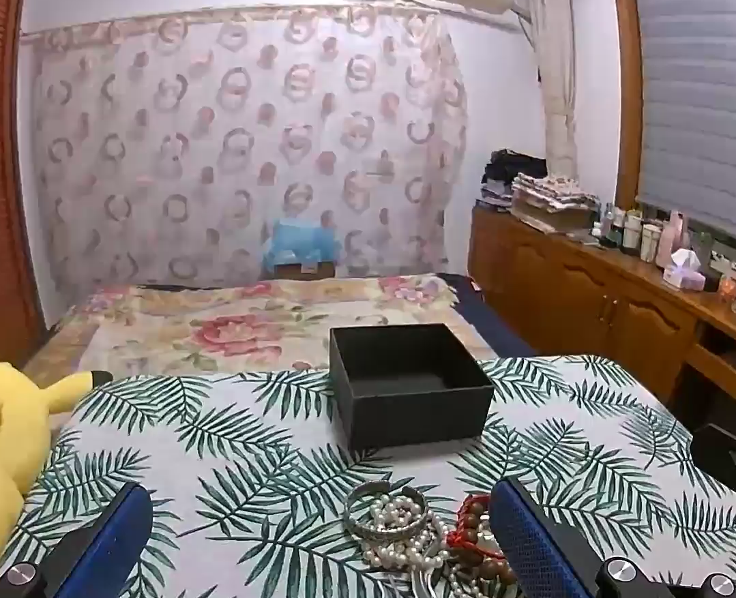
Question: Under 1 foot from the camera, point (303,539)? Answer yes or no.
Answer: yes

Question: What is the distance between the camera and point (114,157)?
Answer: 5.8 feet

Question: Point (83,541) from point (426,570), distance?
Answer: 0.8 feet

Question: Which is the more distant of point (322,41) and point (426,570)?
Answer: point (322,41)

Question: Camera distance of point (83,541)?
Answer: 0.2 feet

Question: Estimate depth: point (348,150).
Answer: 7.0 feet

